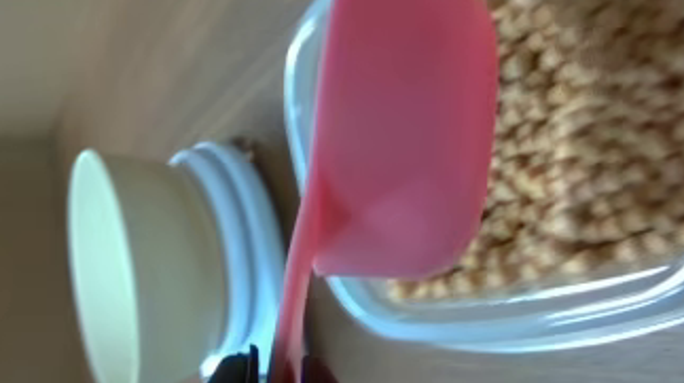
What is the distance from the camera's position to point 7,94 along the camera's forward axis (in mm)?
951

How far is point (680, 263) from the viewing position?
143mm

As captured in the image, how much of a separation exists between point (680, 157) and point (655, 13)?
0.116ft

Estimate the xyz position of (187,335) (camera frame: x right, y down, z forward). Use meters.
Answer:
(-0.090, 0.083, 0.399)

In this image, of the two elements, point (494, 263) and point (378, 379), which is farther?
point (378, 379)

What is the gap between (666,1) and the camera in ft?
0.550

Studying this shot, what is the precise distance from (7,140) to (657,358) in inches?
44.97

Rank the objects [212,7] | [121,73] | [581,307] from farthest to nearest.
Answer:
[121,73] → [212,7] → [581,307]

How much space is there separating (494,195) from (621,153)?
0.042 m

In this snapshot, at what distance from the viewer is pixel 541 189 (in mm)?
201

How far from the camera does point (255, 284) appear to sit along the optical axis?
0.420 m

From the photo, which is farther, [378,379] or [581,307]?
[378,379]

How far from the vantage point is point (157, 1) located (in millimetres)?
589

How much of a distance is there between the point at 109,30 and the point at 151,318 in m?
0.478

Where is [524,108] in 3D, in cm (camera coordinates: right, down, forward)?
(5.2, -2.4, 20.5)

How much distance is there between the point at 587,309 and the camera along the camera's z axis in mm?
161

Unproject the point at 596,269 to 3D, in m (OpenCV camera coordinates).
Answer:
(0.063, 0.019, 0.182)

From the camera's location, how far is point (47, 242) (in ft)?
3.736

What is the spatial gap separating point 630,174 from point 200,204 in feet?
0.957

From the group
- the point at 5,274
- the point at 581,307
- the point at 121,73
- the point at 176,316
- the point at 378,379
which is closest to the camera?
the point at 581,307

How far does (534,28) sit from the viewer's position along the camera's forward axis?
19.7 cm

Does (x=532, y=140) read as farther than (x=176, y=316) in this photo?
No

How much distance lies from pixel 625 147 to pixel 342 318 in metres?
0.235
